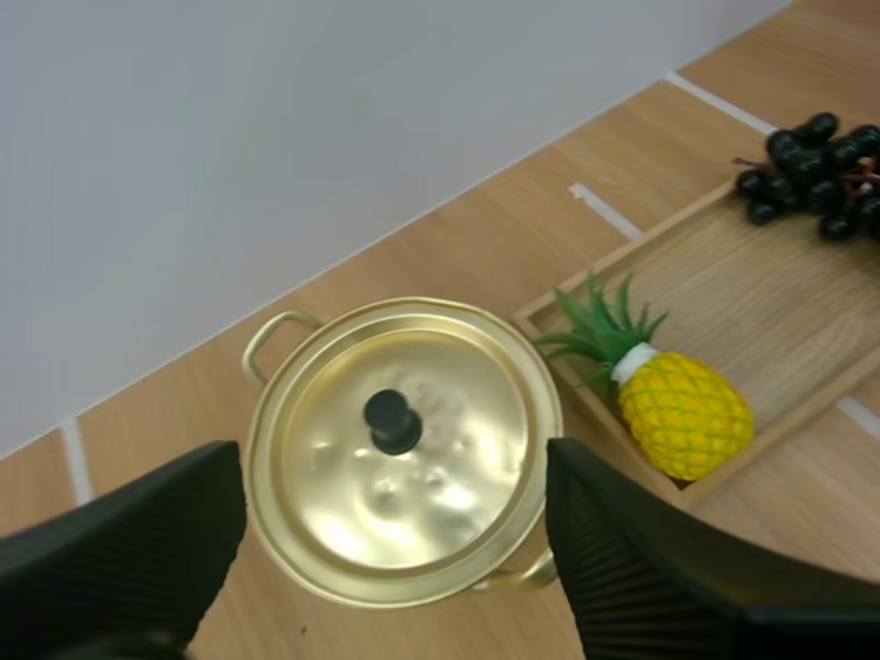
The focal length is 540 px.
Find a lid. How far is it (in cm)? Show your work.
Pixel: (395, 466)
Opposite edges: (362, 605), (439, 300)
Span in the image = sqrt((439 - 362)**2 + (605 - 300)**2) = 315 px
Real span ~ 16.8 cm
Depth = focal length * real span / span in the image = 540 * 16.8 / 315 = 28.8 cm
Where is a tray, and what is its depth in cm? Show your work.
Pixel: (772, 303)
Opposite edges: (656, 227), (797, 428)
Span in the image = sqrt((797 - 656)**2 + (428 - 227)**2) = 246 px
Real span ~ 16.3 cm
Depth = focal length * real span / span in the image = 540 * 16.3 / 246 = 35.8 cm
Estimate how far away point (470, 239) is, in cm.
45.0
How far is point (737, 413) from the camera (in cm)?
26.9
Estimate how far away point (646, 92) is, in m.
0.510
